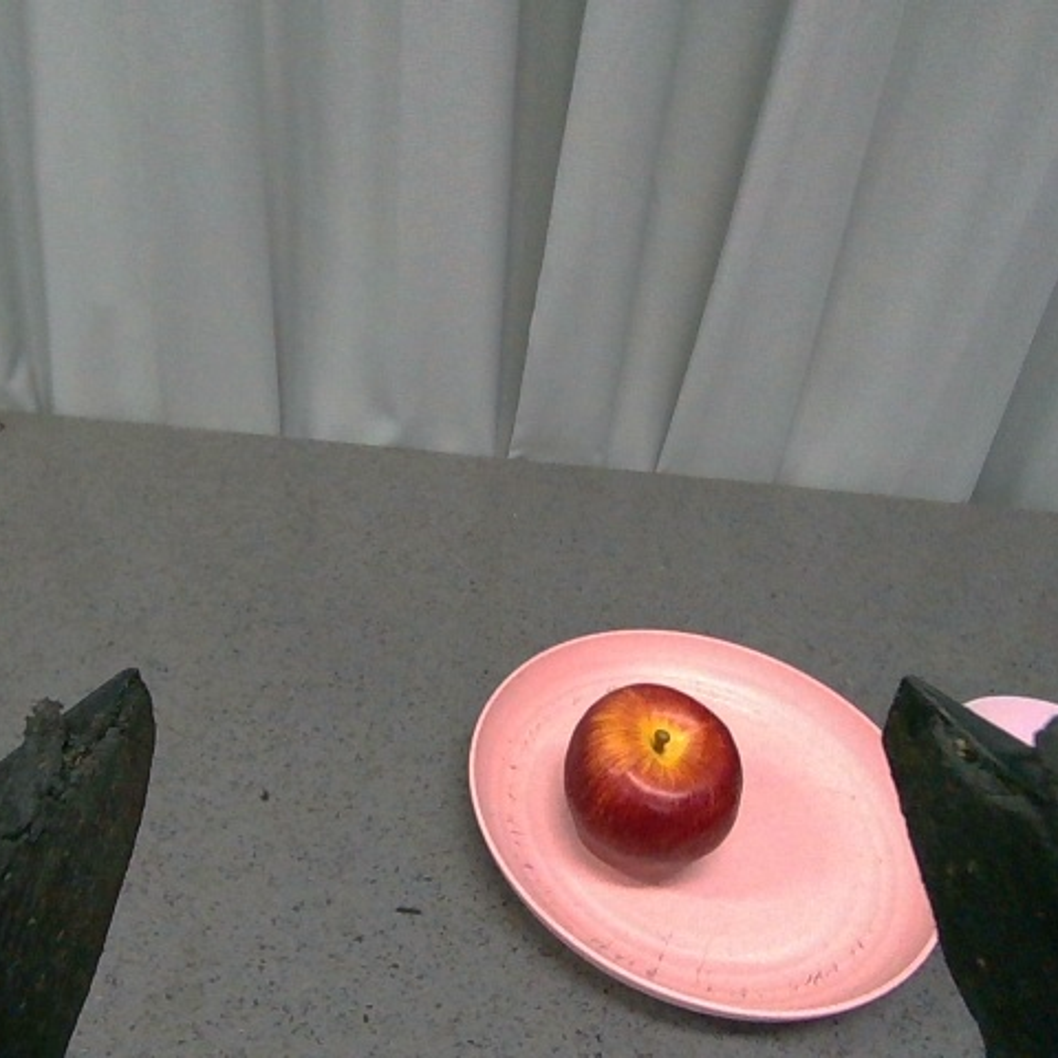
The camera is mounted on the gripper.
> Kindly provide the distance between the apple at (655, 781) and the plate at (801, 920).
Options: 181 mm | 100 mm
100 mm
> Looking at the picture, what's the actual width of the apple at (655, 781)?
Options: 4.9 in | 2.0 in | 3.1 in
3.1 in
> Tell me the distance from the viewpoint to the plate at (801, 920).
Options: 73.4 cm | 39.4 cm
39.4 cm
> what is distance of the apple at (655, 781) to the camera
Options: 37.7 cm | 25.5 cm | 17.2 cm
37.7 cm
